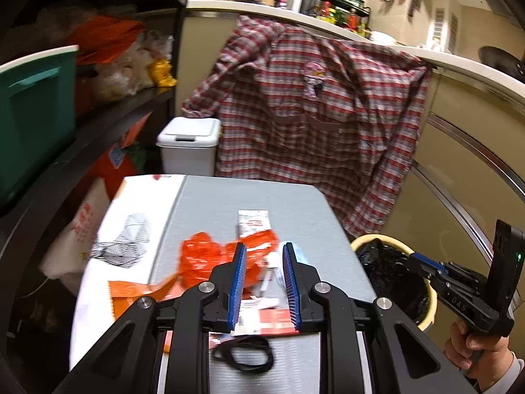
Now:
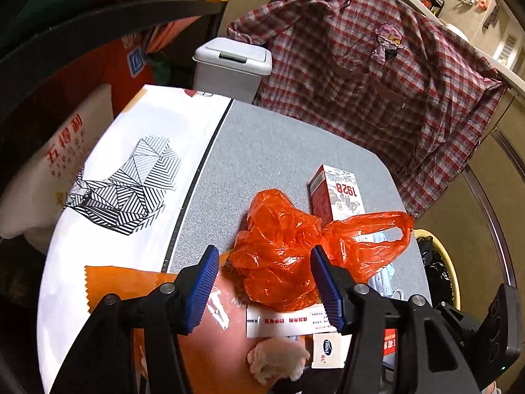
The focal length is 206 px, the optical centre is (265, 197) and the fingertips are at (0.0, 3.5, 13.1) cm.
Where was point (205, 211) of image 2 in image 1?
[170, 252]
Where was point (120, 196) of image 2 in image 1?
[122, 249]
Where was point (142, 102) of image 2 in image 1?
[125, 191]
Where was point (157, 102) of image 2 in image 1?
[134, 189]
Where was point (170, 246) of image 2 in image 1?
[151, 272]
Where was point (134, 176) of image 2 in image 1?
[128, 237]
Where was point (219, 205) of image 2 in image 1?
[178, 247]
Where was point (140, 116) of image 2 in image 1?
[126, 201]
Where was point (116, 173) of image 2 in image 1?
[118, 237]
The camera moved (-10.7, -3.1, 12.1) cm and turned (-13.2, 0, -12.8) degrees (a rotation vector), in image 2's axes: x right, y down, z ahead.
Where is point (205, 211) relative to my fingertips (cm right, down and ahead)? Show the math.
Same point in image 1: (170, 252)
Lens distortion: too large to triangulate
Depth ≈ 18.6 cm
Right of the camera ≈ -5.7 cm
Down from the camera ≈ 1.3 cm
From the fingertips = (right, down, depth) - fingertips = (-5.7, 1.3, 18.6) - (0.0, 3.5, 13.1) = (-5.7, -2.2, 5.5) cm
Between the fingers? no
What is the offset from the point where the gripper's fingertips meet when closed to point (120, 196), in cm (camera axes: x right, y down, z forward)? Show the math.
Same point in image 1: (122, 249)
Lens distortion: too large to triangulate
Depth ≈ 15.6 cm
Right of the camera ≈ -13.5 cm
Down from the camera ≈ -0.1 cm
From the fingertips = (right, down, depth) - fingertips = (-13.5, -0.1, 15.6) - (0.0, 3.5, 13.1) = (-13.5, -3.6, 2.5) cm
Between the fingers? no
